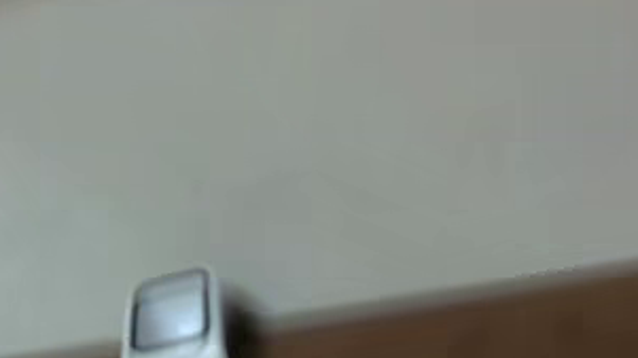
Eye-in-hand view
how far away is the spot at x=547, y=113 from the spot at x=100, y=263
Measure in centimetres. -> 43.6
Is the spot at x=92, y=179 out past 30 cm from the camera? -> Yep.
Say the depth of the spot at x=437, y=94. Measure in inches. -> 22.9
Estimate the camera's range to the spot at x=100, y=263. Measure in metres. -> 0.669
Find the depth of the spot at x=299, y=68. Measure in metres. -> 0.585
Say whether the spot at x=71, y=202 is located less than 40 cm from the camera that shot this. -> Nope.
